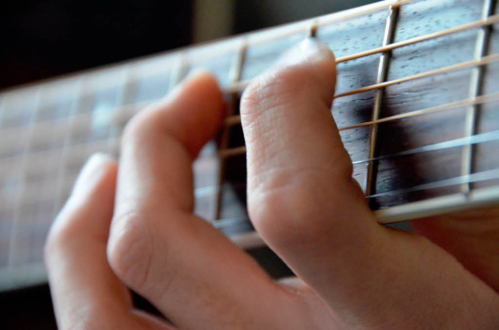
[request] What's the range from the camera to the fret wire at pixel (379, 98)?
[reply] The camera is 16.5 centimetres from the fret wire at pixel (379, 98).
